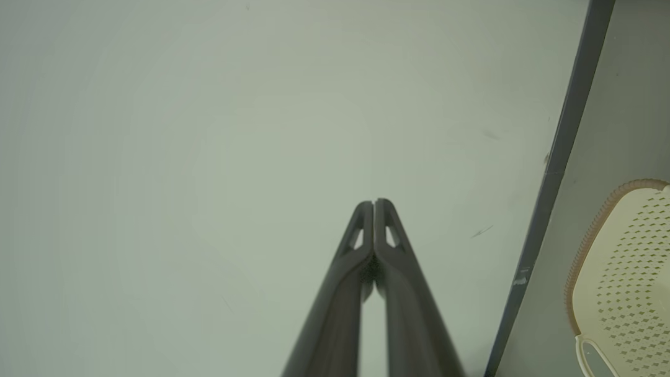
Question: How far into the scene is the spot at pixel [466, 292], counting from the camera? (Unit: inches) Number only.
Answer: 31.8

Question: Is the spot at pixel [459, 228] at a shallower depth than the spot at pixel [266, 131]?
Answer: No

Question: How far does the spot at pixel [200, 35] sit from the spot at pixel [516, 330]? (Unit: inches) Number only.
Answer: 41.5

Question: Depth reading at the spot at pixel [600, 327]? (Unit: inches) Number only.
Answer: 16.1

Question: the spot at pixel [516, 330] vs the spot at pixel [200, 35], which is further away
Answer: spot at pixel [516, 330]

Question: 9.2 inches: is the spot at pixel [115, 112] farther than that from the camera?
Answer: Yes

